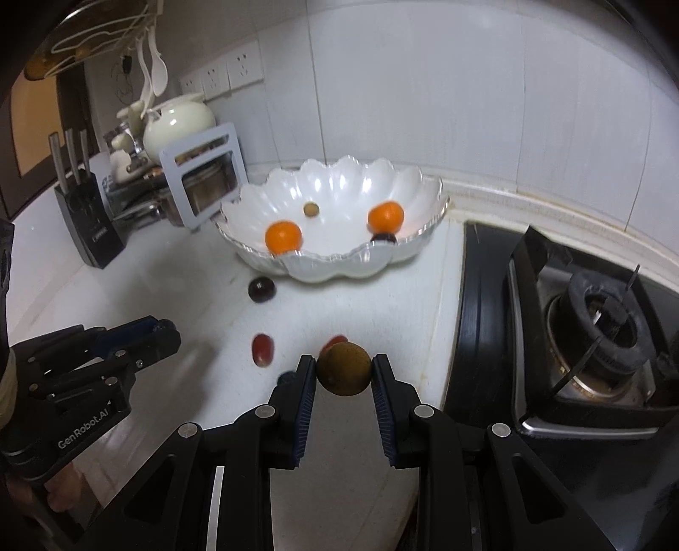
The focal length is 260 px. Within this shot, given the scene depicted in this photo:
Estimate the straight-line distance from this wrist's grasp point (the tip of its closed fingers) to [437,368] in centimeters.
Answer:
10.2

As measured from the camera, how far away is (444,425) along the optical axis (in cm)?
6.6

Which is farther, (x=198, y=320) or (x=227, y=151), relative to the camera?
(x=227, y=151)

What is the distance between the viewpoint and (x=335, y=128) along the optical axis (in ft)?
1.287

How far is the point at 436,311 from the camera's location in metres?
0.238

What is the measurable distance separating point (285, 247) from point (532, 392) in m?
0.281

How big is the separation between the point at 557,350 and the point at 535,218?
27.0 centimetres

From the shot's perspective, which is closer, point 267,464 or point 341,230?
point 267,464

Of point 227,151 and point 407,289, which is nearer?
point 407,289

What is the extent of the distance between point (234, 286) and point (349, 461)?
231mm

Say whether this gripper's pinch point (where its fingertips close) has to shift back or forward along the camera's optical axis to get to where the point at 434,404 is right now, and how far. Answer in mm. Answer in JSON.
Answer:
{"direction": "forward", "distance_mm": 43}

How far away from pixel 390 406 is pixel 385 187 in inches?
14.35

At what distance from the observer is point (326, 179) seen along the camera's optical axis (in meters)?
0.403

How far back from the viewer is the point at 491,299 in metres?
0.237

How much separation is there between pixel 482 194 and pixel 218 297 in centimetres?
41.0

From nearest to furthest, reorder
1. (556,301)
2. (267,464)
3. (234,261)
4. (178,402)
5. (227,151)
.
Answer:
(267,464), (178,402), (556,301), (234,261), (227,151)

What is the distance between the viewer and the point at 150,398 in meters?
0.185

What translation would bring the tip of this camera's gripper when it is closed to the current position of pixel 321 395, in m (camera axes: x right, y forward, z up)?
(-0.017, 0.059, -0.043)

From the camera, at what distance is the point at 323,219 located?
1.226ft

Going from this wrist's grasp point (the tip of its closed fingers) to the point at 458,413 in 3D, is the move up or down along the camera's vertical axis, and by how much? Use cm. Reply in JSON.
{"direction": "down", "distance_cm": 5.1}

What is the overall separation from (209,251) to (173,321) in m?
0.142

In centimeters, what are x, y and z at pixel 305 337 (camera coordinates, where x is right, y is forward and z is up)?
(-3.3, 23.1, -4.2)

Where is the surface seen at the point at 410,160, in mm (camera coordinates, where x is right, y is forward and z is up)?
(112, 385, 216)

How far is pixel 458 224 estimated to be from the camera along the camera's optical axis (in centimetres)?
35.3

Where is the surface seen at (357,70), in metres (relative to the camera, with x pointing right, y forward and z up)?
(0.022, 0.303, 0.348)

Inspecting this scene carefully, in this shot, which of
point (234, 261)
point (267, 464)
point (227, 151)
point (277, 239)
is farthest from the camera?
point (227, 151)

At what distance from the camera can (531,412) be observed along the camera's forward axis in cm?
12.7
